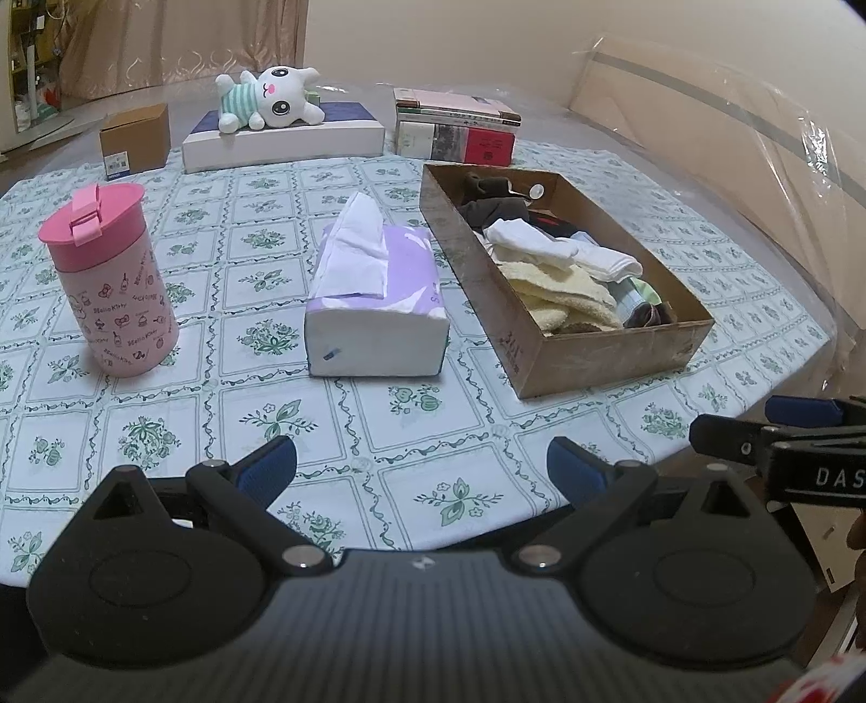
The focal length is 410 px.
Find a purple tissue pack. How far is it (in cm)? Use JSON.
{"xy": [373, 303], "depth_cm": 26.1}
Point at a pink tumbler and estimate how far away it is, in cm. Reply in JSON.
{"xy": [107, 282], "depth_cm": 21.8}
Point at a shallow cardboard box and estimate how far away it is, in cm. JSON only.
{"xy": [596, 357], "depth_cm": 29.6}
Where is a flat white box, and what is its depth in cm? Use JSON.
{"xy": [286, 144], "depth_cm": 59.8}
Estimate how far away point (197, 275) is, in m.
0.37
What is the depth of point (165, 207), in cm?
47.1
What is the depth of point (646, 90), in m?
1.20
